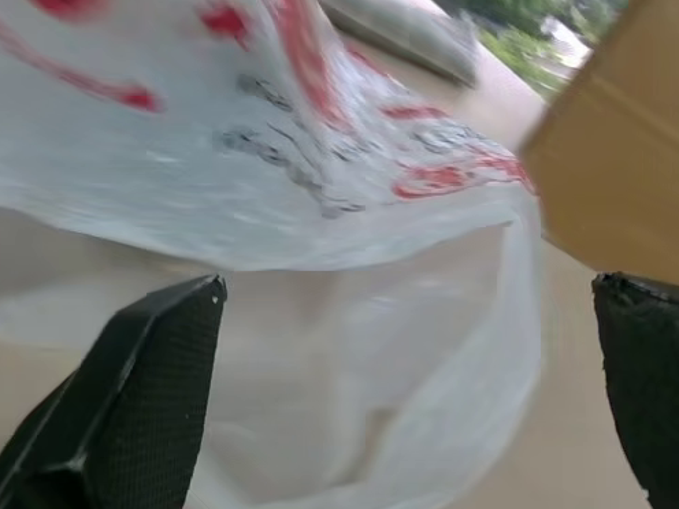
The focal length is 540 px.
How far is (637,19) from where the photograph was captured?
290mm

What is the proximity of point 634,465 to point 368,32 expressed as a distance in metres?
0.436

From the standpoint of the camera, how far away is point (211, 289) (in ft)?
0.320

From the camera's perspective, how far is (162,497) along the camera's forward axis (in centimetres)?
7.3

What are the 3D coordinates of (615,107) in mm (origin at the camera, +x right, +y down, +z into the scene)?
(166, -89, 317)

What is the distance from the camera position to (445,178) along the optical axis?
8.04 inches

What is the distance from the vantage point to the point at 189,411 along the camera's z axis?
3.29 inches

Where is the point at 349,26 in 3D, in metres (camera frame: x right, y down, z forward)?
(0.009, -0.194, 0.456)

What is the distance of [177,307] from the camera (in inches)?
3.20

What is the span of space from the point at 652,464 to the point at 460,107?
445 millimetres

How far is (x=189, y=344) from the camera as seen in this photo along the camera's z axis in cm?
8.6

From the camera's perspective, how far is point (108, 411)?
61mm

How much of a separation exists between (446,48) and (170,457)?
0.487 metres

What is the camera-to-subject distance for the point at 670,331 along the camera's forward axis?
7.4cm

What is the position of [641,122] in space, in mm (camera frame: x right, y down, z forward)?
(181, -79, 314)
